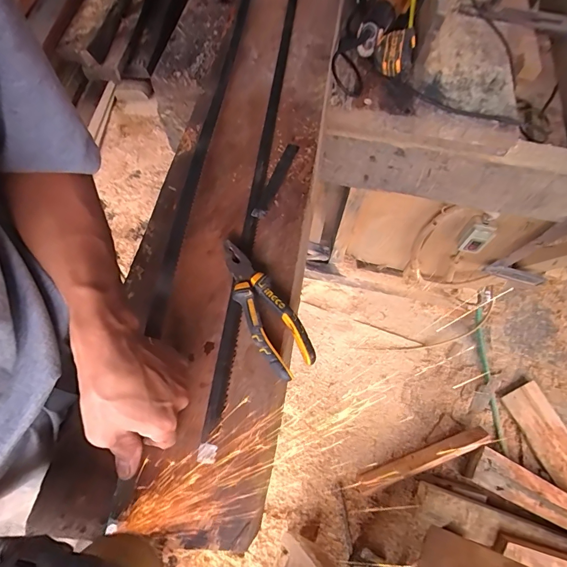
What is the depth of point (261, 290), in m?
0.397
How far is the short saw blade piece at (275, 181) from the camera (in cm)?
50.9
